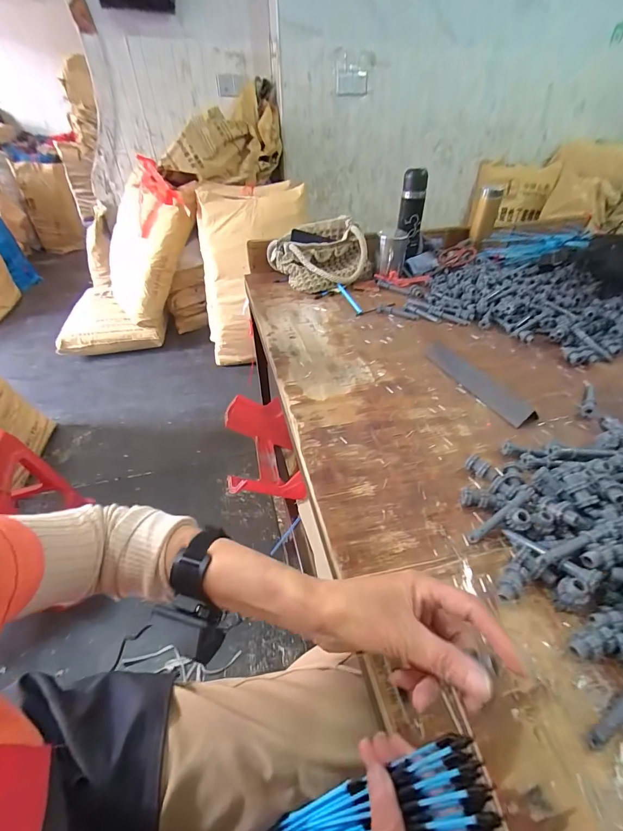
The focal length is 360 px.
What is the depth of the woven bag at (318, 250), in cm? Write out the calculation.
Endpoints: (269, 265), (366, 239)
Actual size ≈ 26.5 cm
Size in the image = √((366 − 269)² + (265 − 239)²) = 100 px
Depth = focal length × actual size ÷ size in the image = 360 × 26.5 ÷ 100 = 95.4 cm
